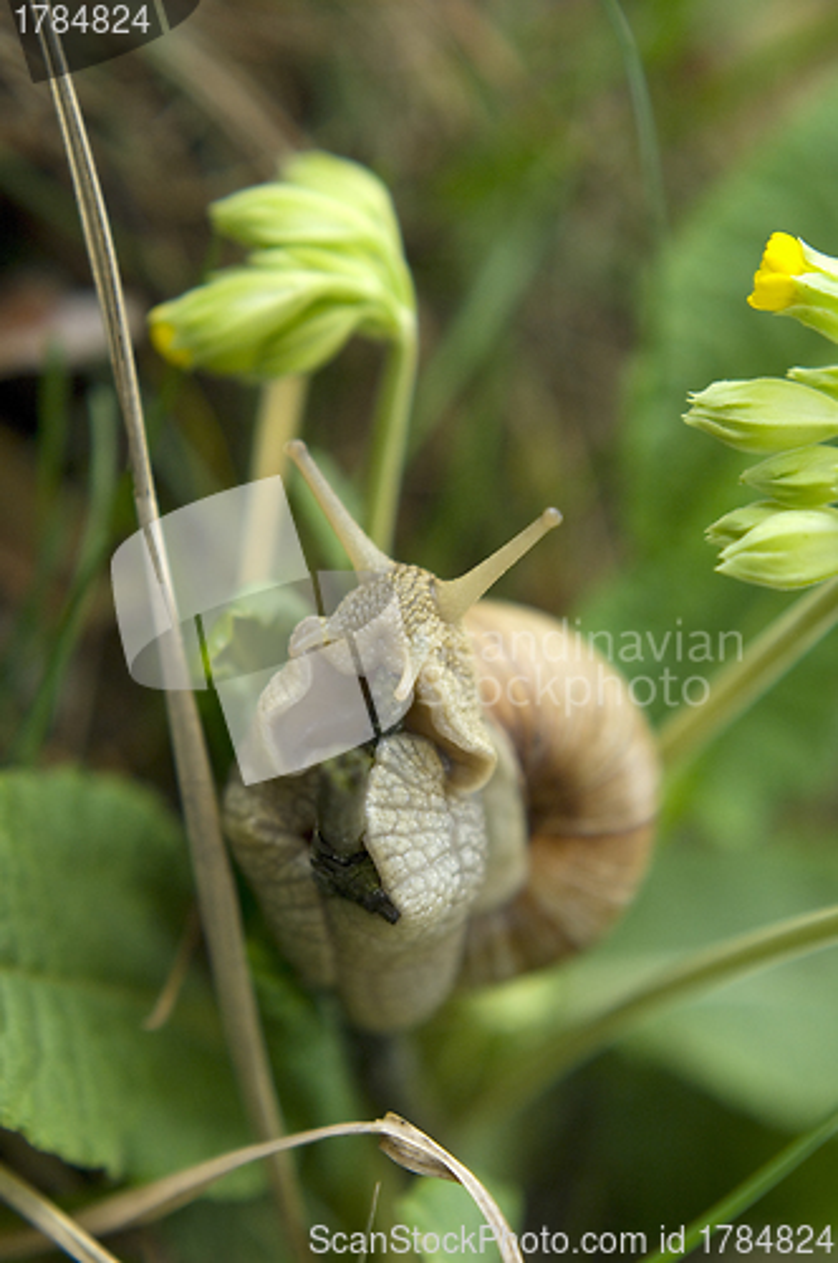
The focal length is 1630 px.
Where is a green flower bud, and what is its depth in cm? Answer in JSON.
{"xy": [296, 276], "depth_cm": 18.3}
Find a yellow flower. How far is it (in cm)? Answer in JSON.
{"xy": [778, 274], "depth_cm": 15.3}
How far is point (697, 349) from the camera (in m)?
0.23
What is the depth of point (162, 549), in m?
0.17
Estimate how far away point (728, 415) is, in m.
0.15
